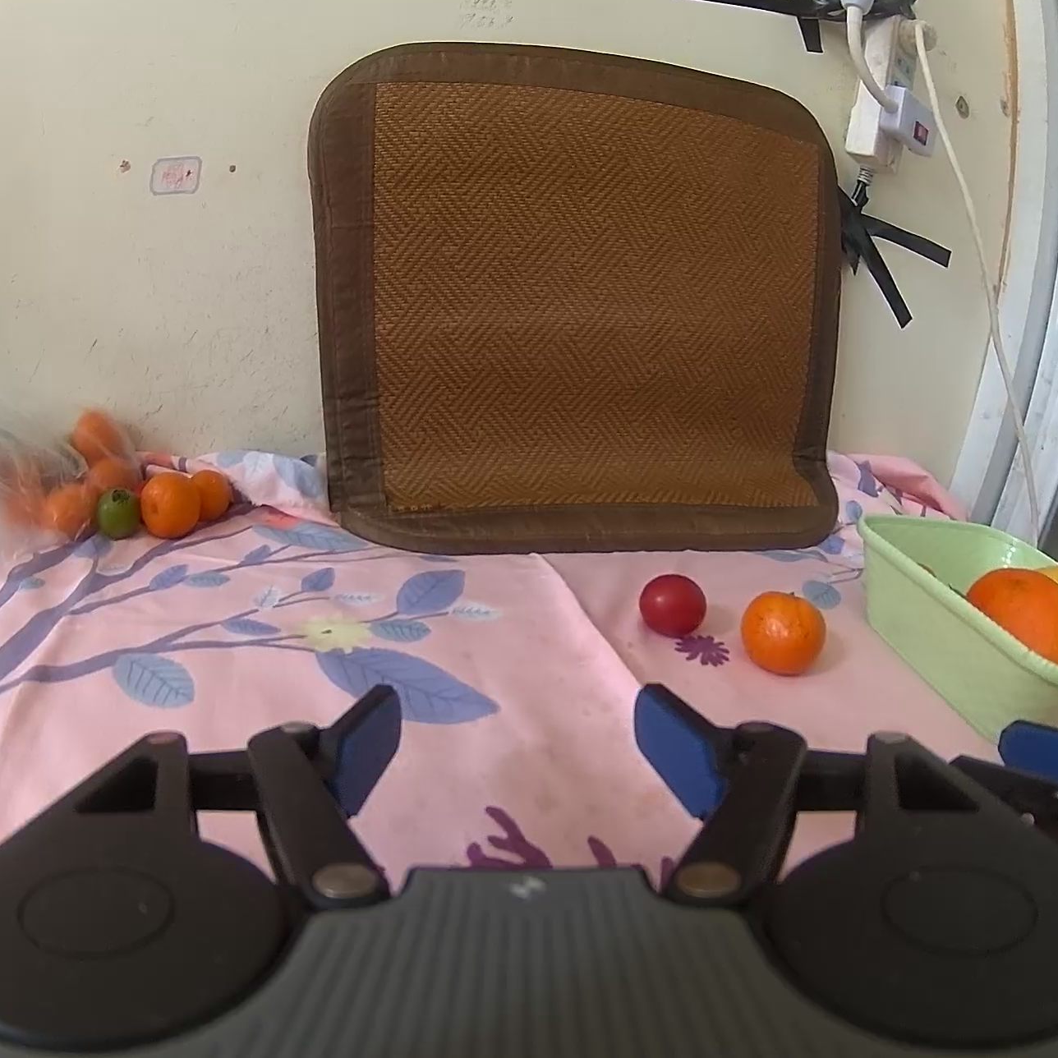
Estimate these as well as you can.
Wider than 6 centimetres? I mean the red tomato at (673, 607). Return a boolean. Answer: False
From where this photo was taken, how far away is the small orange at (172, 499) in cm? Say it as you would aloud. Answer: Thirty centimetres
